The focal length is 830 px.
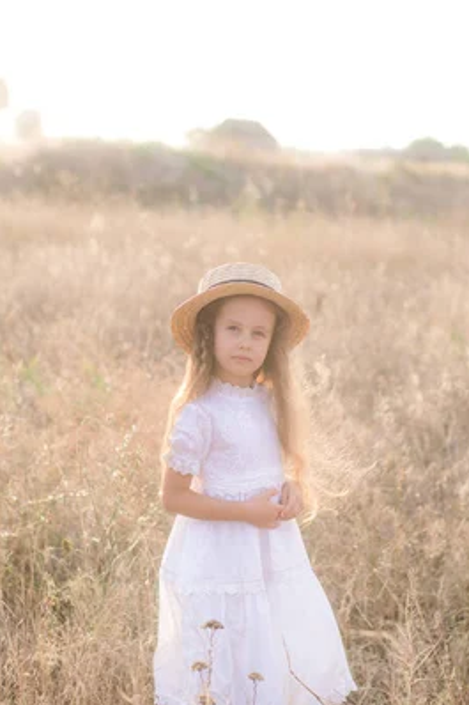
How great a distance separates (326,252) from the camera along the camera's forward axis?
845 cm

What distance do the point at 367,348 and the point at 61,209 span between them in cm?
638

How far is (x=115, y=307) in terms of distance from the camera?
19.6 feet

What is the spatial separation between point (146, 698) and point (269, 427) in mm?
782

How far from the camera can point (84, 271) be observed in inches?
264

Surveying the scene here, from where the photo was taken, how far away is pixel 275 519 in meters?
2.12

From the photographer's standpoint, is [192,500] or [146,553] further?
[146,553]

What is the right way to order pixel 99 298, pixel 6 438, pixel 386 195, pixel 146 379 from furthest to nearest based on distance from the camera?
pixel 386 195 → pixel 99 298 → pixel 146 379 → pixel 6 438

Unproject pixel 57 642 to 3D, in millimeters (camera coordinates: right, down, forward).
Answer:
(-500, 818, 2331)

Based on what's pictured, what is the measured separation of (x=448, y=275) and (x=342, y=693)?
20.1ft

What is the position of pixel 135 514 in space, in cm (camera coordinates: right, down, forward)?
(-36, 58, 299)

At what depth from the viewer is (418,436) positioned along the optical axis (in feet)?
13.8

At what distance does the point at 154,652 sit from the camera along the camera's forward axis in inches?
92.2

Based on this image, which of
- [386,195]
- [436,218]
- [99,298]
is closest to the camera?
[99,298]

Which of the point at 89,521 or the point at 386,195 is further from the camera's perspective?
the point at 386,195

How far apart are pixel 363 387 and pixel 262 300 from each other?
2649mm

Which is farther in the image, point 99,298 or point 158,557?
point 99,298

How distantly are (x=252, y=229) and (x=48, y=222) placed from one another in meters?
2.26

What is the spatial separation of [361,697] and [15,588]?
120 centimetres

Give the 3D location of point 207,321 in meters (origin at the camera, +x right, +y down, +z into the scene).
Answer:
(-0.07, -0.09, 2.33)

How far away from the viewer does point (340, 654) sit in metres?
2.30

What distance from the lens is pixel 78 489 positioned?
10.5 feet

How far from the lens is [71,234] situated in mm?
8834
